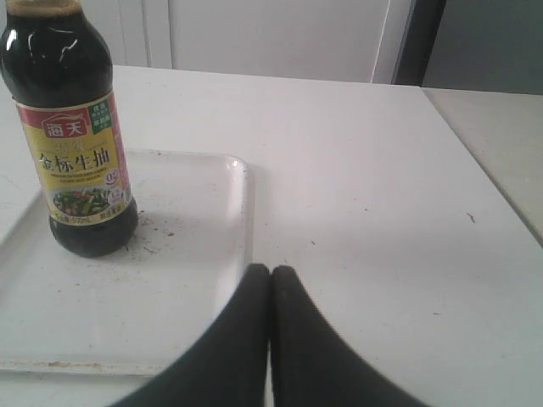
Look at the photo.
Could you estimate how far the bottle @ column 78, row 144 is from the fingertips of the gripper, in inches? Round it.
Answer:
About 9 in.
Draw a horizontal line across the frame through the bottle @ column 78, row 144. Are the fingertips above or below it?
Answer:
In the frame, the fingertips are below the bottle @ column 78, row 144.
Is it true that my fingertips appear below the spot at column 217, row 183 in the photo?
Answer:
Yes.
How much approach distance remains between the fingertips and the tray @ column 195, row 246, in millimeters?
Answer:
Roughly 217 mm ahead of the tips.
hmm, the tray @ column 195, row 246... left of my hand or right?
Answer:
The tray @ column 195, row 246? left.
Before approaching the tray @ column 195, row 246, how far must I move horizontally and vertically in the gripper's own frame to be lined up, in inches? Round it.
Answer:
The gripper should go 2 in left and 4 in down.
